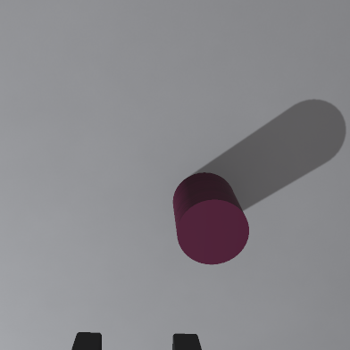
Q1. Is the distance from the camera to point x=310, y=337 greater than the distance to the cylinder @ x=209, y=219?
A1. yes

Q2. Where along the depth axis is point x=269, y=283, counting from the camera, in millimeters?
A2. 263 mm

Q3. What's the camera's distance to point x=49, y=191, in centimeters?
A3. 24 cm

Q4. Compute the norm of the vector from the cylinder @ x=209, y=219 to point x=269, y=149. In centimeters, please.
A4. 6 cm

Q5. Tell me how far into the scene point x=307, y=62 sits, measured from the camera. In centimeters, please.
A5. 22 cm

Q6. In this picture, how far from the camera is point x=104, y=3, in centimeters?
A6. 21 cm

